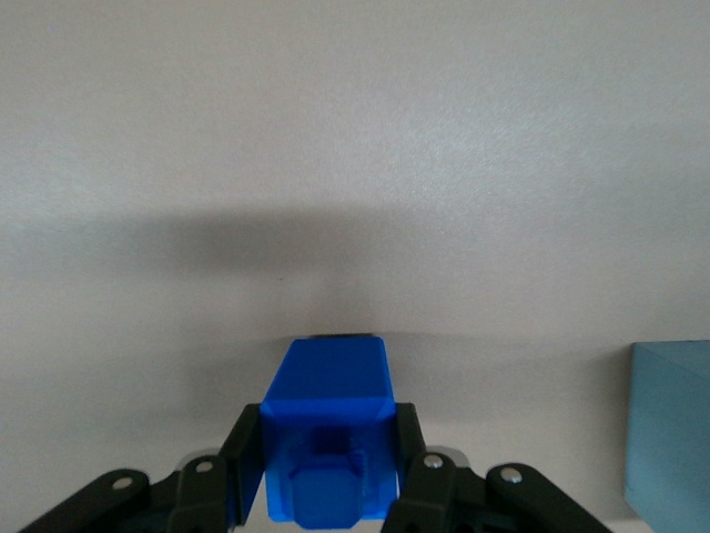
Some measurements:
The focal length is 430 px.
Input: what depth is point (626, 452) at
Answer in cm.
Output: About 22.9 cm.
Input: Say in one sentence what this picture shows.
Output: A bright blue, block-like piece sits between the black arms of a gripper in front of a plain pale surface, with part of a pale blue boxy object at the right edge.
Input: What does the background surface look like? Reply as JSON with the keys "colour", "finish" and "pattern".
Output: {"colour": "off-white to light grey", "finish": "slightly shiny", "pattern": "plain"}
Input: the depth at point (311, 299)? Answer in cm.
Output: About 21.9 cm.
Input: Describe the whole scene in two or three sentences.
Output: Most of the view is a plain, slightly shiny off-white or greyish surface with soft shadows across it. At the bottom, black jointed gripper arms with silver-coloured screws flank a bright blue, angular piece. A pale blue-green boxy object is cut off by the right edge of the picture.
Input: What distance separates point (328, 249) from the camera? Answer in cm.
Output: About 21.6 cm.
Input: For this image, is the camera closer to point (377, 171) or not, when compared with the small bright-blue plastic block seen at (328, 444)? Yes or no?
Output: No.
